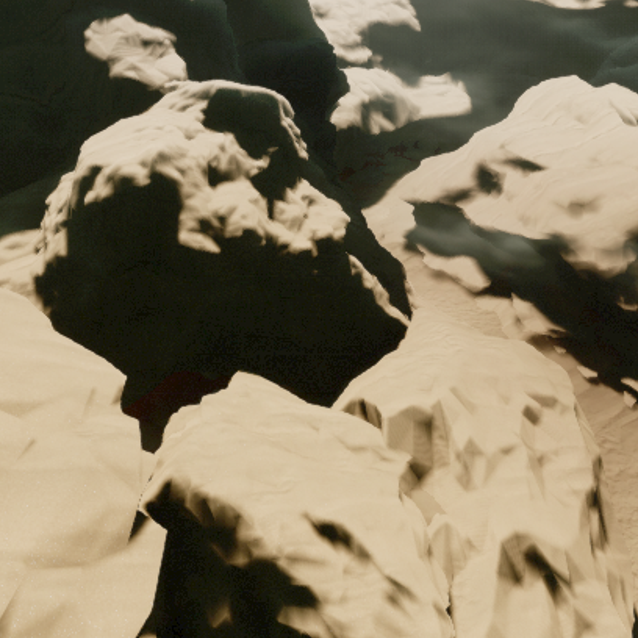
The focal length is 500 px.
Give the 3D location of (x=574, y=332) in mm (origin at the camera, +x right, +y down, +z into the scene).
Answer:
(10793, 453, 22289)

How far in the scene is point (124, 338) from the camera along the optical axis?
1430 centimetres

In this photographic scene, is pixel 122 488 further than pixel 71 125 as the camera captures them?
No

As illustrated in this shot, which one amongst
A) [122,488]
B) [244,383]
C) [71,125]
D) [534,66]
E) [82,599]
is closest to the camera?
[82,599]

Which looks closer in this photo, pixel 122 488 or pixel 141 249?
pixel 122 488

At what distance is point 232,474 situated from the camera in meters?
9.07

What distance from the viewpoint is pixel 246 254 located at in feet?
43.0

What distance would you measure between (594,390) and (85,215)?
1975 centimetres

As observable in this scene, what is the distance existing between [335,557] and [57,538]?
15.1ft

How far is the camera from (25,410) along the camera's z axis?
24.8 ft

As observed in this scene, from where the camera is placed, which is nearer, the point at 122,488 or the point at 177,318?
the point at 122,488

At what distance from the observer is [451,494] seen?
11.7 m

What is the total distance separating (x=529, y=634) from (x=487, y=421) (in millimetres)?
4497

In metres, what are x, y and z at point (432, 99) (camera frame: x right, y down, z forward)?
(10.14, -19.99, 44.62)

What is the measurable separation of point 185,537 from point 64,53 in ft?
61.0

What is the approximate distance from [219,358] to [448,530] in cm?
965

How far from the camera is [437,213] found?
2877 centimetres

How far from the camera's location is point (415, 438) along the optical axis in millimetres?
12074

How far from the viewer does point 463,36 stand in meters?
49.8

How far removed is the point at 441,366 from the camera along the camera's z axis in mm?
13838

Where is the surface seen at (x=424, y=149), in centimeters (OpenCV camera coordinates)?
(923, -1517, 4403)

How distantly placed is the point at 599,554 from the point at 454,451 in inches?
171

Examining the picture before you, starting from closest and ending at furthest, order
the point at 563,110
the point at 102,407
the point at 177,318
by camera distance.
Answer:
the point at 102,407, the point at 177,318, the point at 563,110
